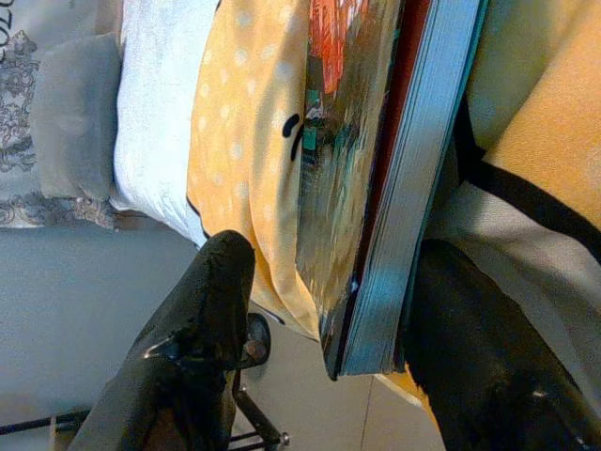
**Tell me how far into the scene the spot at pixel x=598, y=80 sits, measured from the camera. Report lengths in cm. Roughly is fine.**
about 7 cm

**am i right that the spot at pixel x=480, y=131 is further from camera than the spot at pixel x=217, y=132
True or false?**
false

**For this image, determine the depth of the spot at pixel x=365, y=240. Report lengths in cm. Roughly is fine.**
about 8 cm

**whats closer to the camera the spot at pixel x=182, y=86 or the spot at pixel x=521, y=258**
the spot at pixel x=521, y=258

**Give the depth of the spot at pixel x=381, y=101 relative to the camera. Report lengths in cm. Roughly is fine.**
about 8 cm

